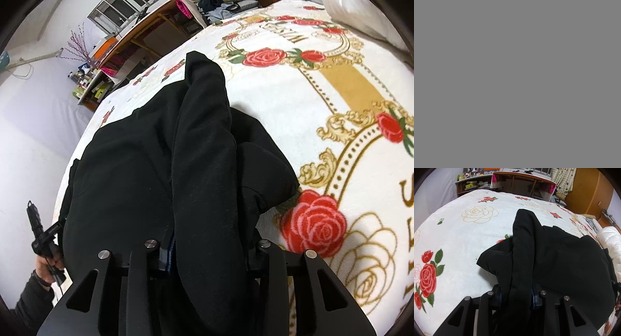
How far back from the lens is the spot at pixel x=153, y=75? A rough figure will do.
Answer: 0.59 m.
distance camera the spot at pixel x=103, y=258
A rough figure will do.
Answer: 0.06 m.
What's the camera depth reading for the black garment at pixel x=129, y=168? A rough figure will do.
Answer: 0.18 m.
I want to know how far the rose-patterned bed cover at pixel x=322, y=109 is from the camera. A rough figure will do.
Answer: 0.14 m.
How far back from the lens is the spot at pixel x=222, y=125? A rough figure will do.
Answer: 0.12 m.
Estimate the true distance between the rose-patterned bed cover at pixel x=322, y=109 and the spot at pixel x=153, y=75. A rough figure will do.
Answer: 0.68 m.
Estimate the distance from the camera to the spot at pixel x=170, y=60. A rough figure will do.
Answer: 0.57 m.
